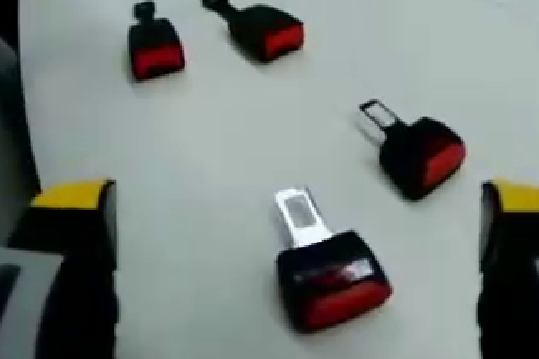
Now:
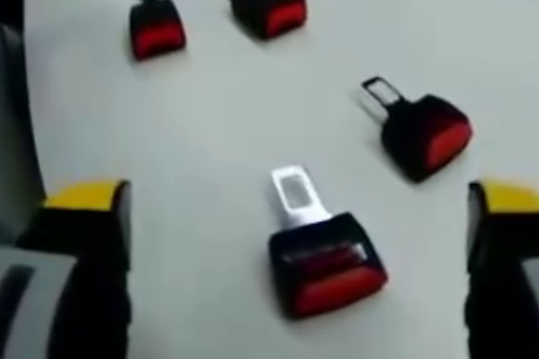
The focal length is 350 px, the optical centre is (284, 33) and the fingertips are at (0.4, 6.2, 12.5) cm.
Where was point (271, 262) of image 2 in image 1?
[280, 279]
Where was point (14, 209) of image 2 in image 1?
[7, 223]
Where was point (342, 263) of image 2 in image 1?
[349, 279]
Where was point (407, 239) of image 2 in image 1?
[407, 256]
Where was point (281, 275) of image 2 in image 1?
[290, 292]
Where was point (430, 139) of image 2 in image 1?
[426, 160]
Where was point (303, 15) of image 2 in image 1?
[300, 38]
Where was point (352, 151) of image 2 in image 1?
[351, 172]
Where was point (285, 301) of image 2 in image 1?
[294, 316]
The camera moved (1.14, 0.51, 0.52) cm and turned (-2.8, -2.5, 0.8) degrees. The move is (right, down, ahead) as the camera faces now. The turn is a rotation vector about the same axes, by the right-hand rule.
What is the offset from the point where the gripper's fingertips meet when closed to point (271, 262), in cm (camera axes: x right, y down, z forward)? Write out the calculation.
Same point in image 1: (280, 279)
Lens distortion: significant, but it mostly cancels in the depth
Without the rotation = (280, 279) rotated by (2.8, 2.5, -0.8) degrees = (298, 254)
Shift in x = 298 - 271 = 27 px
Pixels from centre = 298 - 284 = 14 px
Depth = (focal length * move right - pixels from centre * move ahead) / shift = (350 * 1.14 - 14 * 0.52) / 27 = (399 - 7.28) / 27 = 391.72 / 27 = 14.5 cm
Right of the camera ~ -0.6 cm
Down from the camera ~ 11.2 cm
Offset = (right, down, depth) - fingertips = (-0.6, 11.2, 14.5) - (0.4, 6.2, 12.5) = (-1.0, 5.0, 2.0) cm
Would the fingertips close on that exact spot? no
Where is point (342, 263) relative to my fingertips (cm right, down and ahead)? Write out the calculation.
Same point in image 1: (349, 279)
Lens distortion: too large to triangulate
Depth ~ 13.1 cm
Right of the camera ~ 2.6 cm
Down from the camera ~ 10.4 cm
Offset = (right, down, depth) - fingertips = (2.6, 10.4, 13.1) - (0.4, 6.2, 12.5) = (2.2, 4.2, 0.6) cm
Would the fingertips close on that exact spot? no
